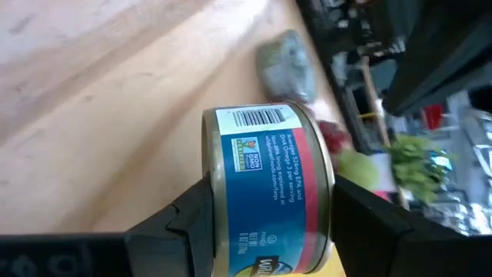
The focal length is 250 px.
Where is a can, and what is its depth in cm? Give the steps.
Pixel: (265, 156)
Edge pixels: (214, 194), (333, 185)
Size in pixels = sqrt((333 - 214)**2 + (194 - 185)**2) = 119 px
Physical size ~ 4.3 cm
Depth = focal length * physical size / size in pixels = 250 * 4.3 / 119 = 9.0 cm
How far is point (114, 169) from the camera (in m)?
0.126
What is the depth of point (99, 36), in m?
0.133
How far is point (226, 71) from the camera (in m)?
0.225
